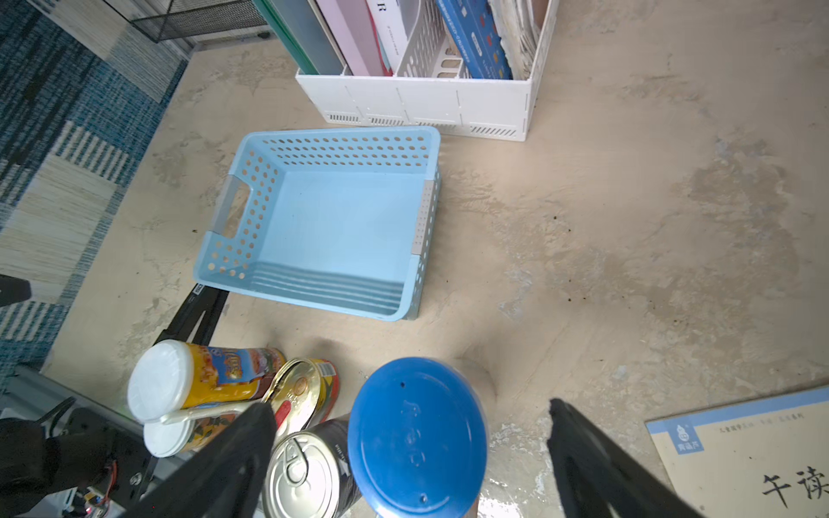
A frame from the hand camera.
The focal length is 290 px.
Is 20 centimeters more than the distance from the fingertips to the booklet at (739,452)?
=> no
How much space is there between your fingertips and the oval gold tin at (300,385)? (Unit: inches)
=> about 11.2 inches
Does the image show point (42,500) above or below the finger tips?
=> below
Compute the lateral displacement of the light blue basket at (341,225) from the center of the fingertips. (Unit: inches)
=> left: 4.1 inches
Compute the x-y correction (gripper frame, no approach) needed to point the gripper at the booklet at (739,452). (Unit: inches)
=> right: 11.0 inches, then down: 6.3 inches
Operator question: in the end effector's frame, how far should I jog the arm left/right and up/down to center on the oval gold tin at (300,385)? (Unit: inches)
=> left: 5.0 inches, then down: 7.3 inches
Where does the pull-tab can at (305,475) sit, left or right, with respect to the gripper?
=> left
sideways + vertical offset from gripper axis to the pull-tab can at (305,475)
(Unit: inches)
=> left: 3.4 inches, then down: 6.6 inches
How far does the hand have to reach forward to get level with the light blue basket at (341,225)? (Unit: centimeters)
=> about 34.6 centimeters
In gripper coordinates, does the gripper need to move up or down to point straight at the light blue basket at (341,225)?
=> down
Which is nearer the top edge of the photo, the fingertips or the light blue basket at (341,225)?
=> the light blue basket at (341,225)
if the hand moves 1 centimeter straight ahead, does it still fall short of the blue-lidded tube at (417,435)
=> yes
